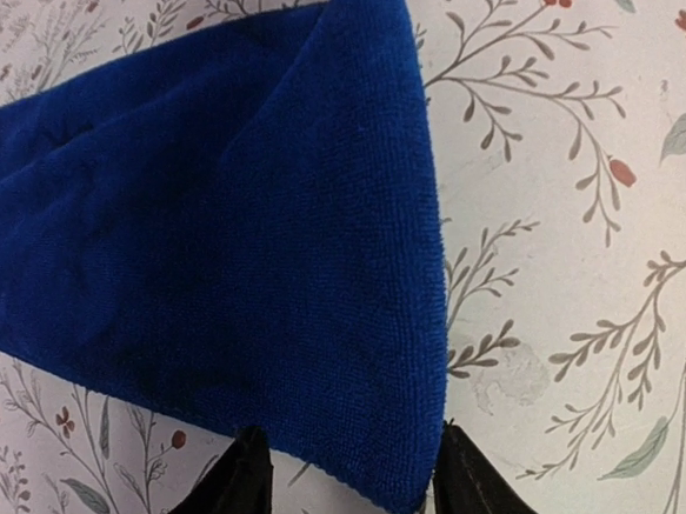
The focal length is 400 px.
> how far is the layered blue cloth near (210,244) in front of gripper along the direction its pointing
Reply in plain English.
Along the tool axis, the layered blue cloth near (210,244) sits beyond the tool tip by 0.049m.
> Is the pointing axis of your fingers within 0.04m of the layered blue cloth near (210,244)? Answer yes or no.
No.
